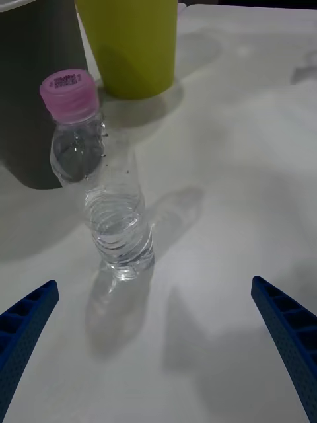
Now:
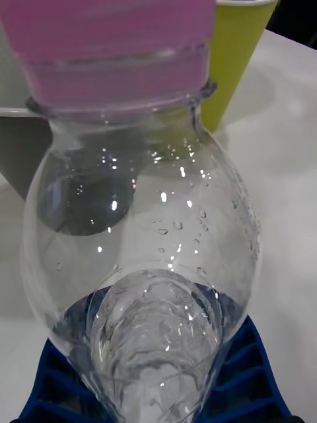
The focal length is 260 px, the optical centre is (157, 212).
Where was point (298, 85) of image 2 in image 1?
[244, 34]
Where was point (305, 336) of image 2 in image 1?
[289, 214]
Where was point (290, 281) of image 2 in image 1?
[265, 176]
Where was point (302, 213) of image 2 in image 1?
[267, 124]
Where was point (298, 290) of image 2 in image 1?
[274, 181]
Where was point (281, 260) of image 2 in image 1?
[253, 162]
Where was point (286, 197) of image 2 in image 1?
[249, 115]
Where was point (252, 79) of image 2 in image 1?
[201, 40]
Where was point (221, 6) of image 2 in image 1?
out of view
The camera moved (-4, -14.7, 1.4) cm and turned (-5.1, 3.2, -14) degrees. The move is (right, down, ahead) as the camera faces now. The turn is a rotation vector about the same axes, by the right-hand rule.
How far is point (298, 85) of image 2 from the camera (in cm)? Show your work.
In image 1: (244, 34)
Lens distortion: small
Without the rotation = (244, 34) rotated by (5.1, -3.2, 14) degrees = (278, 29)
Parallax in y = 29 - 85 = -56 px
Pixels from centre = 29 - 212 = -183 px
Depth = (focal length × move down - pixels from centre × move ahead) / parallax = (260 × (-14.7) - (-183) × 1.4) / (-56) = (-3822 - (-256.2)) / (-56) = -3565.8 / (-56) = 63.7 cm
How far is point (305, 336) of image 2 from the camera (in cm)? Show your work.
In image 1: (289, 214)
Lens distortion: small
Without the rotation = (289, 214) rotated by (5.1, -3.2, 14) degrees = (270, 221)
Parallax in y = 221 - 336 = -115 px
Pixels from centre = 221 - 212 = 9 px
Depth = (focal length × move down - pixels from centre × move ahead) / parallax = (260 × (-14.7) - 9 × 1.4) / (-115) = (-3822 - 12.6) / (-115) = -3834.6 / (-115) = 33.3 cm
